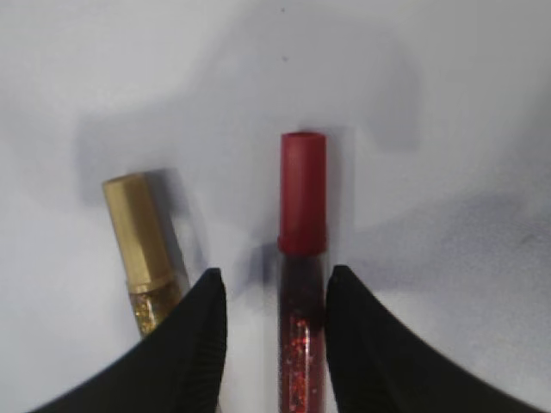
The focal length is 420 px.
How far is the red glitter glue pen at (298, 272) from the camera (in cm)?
11.7
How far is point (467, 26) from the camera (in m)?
0.107
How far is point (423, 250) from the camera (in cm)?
12.3
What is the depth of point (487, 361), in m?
0.129
